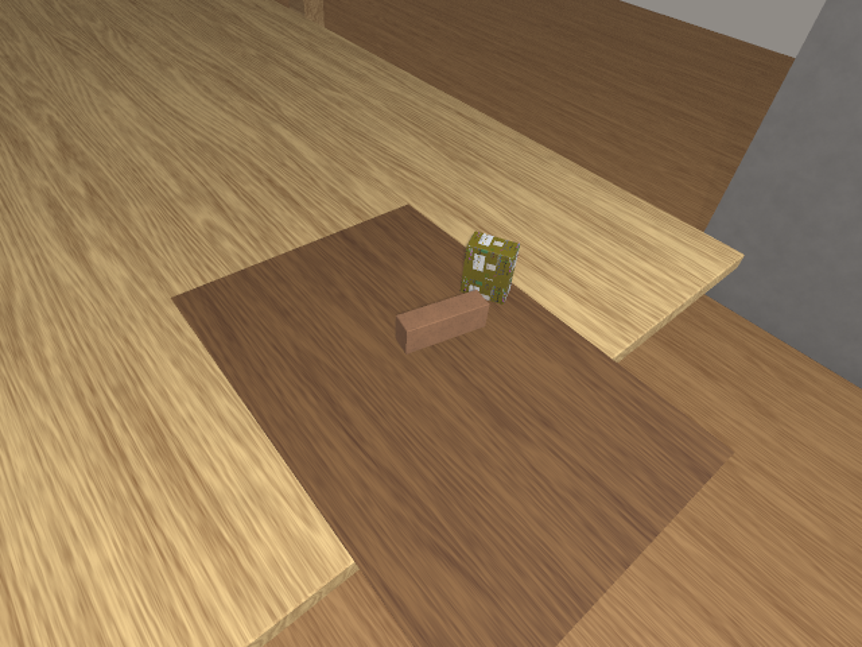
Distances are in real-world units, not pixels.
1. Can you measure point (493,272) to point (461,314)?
81 mm
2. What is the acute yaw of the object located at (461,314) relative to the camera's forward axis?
58 deg
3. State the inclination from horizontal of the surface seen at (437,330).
90 deg
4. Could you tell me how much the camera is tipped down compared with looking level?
45 deg
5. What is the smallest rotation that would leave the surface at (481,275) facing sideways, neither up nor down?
0 deg
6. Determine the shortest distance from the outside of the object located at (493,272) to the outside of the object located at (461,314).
29 mm
